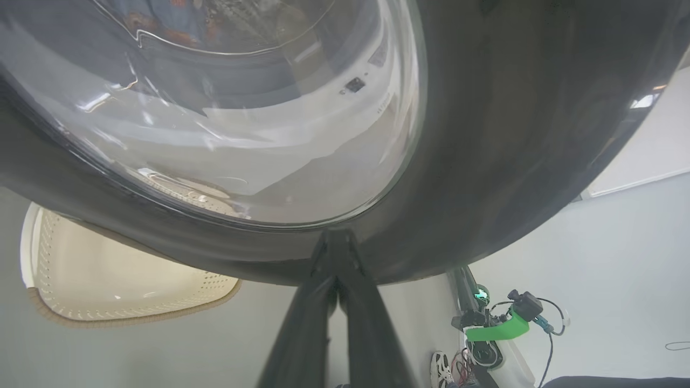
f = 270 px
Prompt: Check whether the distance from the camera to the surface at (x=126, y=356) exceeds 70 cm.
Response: Nope

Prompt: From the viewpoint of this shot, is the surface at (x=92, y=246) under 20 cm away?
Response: Nope

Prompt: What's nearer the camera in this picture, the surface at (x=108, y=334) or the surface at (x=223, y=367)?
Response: Closer: the surface at (x=108, y=334)

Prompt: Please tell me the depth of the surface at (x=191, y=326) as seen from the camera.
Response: The camera is 48.9 cm from the surface at (x=191, y=326).

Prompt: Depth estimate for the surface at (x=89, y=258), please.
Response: It's roughly 42.1 cm from the lens.

